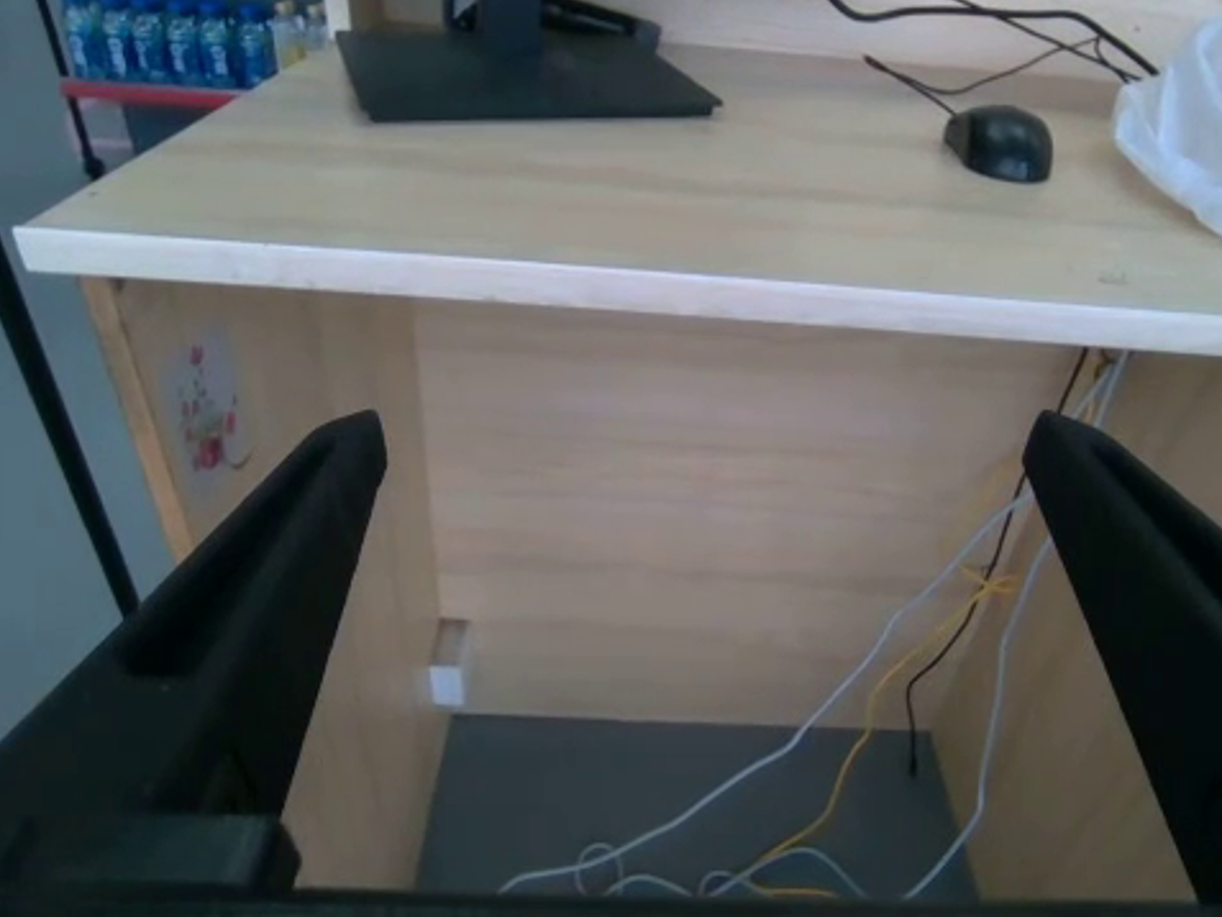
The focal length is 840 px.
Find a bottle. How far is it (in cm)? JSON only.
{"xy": [221, 44], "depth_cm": 166.2}
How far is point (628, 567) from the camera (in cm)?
108.9
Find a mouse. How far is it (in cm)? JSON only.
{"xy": [1000, 144], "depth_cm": 49.1}
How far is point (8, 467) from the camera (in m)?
1.527
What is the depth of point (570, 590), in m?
1.116
